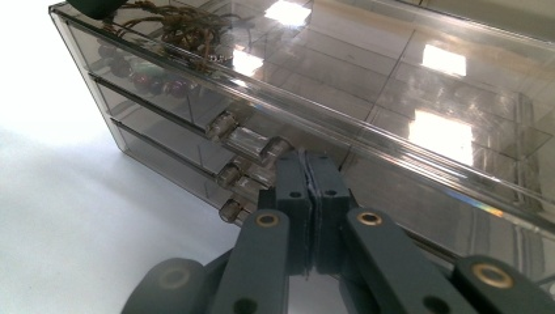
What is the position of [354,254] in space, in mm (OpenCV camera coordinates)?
(17, 21, 62)

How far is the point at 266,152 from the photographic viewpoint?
0.305ft

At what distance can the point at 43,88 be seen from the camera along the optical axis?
24.5 cm

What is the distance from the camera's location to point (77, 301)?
0.145 meters

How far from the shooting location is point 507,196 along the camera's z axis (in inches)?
2.51

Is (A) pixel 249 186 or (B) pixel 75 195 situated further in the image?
(B) pixel 75 195

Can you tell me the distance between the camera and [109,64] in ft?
0.459

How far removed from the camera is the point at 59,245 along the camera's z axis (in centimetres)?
16.2

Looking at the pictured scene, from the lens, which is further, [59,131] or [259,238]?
[59,131]

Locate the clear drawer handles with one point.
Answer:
[245,139]

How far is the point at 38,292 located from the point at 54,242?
0.027 m

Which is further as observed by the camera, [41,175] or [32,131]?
[32,131]

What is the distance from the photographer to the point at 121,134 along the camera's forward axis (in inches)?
7.45

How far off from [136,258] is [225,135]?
11.2 centimetres

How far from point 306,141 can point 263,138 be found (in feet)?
0.048

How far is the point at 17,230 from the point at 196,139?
127 mm

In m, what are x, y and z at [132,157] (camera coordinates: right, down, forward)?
(-0.103, 0.001, 0.204)

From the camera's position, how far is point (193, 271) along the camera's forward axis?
0.054 m
